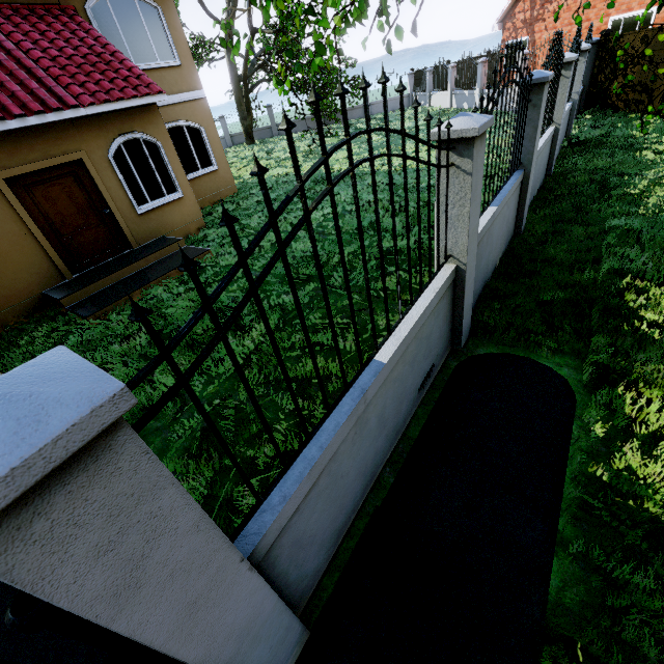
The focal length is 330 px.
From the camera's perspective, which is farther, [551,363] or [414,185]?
[414,185]

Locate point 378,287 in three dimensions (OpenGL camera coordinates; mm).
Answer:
(753, 719, -5414)

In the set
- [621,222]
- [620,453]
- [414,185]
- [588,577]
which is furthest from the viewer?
[414,185]

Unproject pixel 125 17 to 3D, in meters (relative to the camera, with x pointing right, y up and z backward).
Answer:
(-5.61, 8.54, -9.00)

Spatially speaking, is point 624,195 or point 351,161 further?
point 624,195

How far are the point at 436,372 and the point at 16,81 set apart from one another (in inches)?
374

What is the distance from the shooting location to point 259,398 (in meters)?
4.07

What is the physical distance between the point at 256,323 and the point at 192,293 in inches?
77.1

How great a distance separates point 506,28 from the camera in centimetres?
1897

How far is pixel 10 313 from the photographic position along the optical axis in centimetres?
683

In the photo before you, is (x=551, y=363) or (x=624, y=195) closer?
(x=551, y=363)

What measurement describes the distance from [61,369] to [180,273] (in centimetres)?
728

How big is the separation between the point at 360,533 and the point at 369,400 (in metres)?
1.16

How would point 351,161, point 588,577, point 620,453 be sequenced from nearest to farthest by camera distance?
point 351,161 < point 588,577 < point 620,453

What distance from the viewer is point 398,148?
1427cm

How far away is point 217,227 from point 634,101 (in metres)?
14.4

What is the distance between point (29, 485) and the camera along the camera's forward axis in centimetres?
73

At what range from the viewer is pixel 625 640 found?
2.01 m

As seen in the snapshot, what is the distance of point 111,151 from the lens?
7.61m

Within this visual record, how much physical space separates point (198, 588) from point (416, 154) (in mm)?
2811

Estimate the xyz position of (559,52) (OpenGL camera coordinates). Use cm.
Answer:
(453, 556, -661)

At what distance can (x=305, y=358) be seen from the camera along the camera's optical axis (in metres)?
4.61

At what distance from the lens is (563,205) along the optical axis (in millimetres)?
7141
